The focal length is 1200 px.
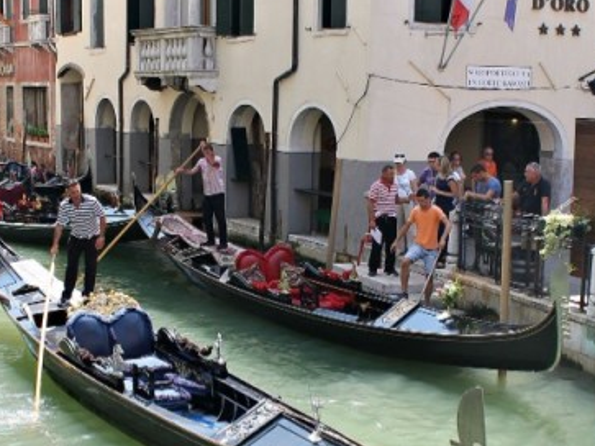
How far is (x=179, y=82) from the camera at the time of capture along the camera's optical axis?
53.3 ft

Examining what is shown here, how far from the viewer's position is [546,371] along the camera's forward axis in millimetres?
8710

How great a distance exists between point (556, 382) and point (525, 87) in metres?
4.50

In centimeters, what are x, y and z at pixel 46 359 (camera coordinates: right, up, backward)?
(-180, -98, -859)

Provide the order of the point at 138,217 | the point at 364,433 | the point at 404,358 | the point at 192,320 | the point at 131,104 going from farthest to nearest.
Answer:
the point at 131,104
the point at 138,217
the point at 192,320
the point at 404,358
the point at 364,433

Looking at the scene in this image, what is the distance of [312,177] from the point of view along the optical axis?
13.8 meters

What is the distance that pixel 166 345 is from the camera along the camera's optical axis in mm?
8035

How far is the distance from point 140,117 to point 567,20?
7951mm

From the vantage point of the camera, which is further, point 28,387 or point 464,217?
point 464,217

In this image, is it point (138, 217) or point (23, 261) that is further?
point (138, 217)

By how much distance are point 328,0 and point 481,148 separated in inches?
101

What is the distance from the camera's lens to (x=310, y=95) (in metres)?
13.2

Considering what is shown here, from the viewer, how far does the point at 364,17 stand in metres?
12.0

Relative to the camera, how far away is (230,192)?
51.8 feet

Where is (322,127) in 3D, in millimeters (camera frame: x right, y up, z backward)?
(290, 1134, -14309)

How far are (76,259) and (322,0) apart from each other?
4355mm

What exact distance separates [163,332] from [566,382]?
3.02 meters

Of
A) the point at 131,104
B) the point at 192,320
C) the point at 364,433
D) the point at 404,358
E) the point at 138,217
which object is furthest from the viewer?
the point at 131,104

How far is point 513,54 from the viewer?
40.8ft

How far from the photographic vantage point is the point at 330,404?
8421 millimetres

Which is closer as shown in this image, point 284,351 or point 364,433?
point 364,433

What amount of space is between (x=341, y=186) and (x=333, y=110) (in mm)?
871

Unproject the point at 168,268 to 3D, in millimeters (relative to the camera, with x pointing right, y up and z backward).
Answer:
(-1539, -536, -14272)
